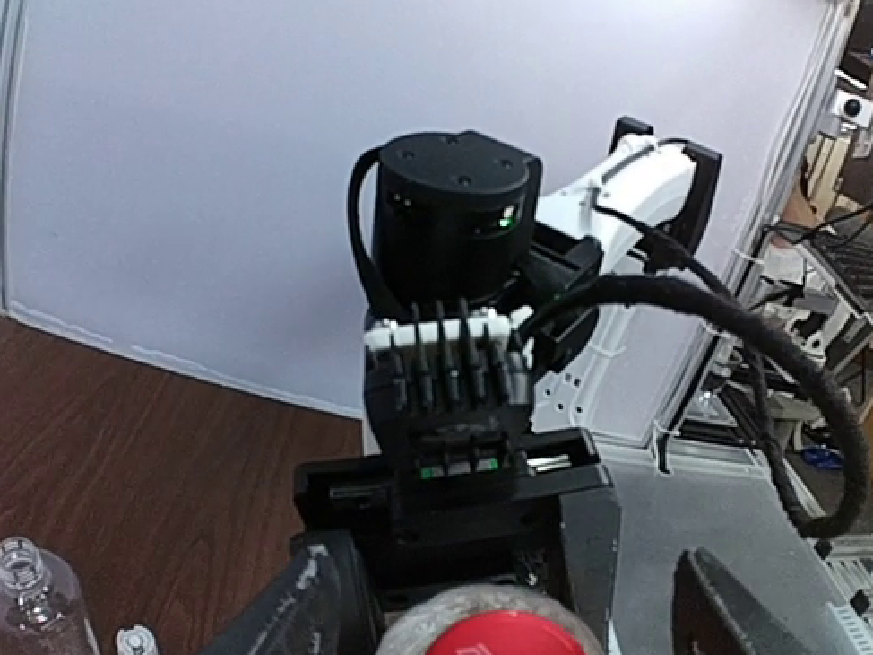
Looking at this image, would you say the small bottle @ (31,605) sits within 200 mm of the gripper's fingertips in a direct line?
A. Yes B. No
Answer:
B. No
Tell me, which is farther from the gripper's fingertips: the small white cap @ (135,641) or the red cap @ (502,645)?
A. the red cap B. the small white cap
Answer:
B. the small white cap
